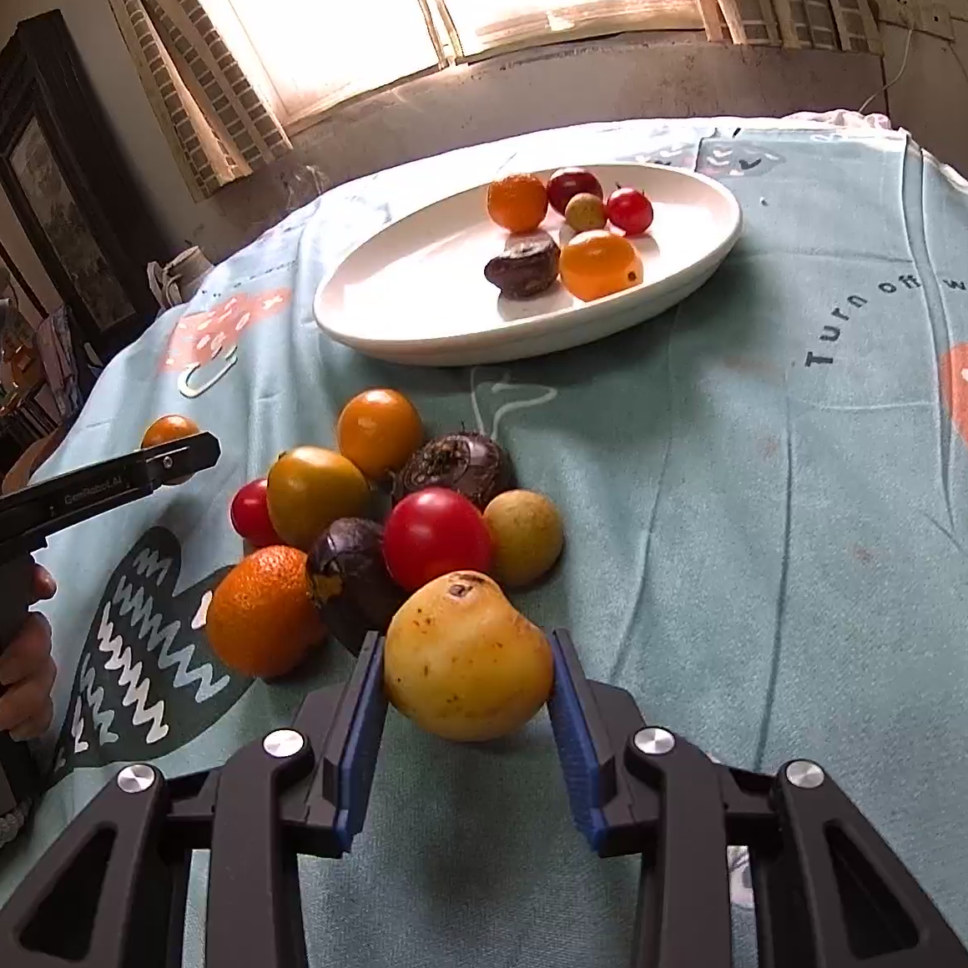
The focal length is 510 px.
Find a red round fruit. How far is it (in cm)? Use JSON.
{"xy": [572, 180], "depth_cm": 28.8}
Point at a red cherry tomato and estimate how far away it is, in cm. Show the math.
Location: (434, 534)
Edge pixels: (382, 550), (484, 522)
Apparent size = sqrt((484 - 382)^2 + (550 - 522)^2) = 106 px
True size: about 2.8 cm
Distance = focal length * true size / apparent size = 510 * 2.8 / 106 = 13.5 cm
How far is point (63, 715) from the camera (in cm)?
18.8
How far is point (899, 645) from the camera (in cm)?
9.3
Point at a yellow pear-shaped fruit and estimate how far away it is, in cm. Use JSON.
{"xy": [466, 662], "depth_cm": 9.9}
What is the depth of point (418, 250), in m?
0.340
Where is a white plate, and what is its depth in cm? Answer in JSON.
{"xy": [410, 297], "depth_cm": 30.0}
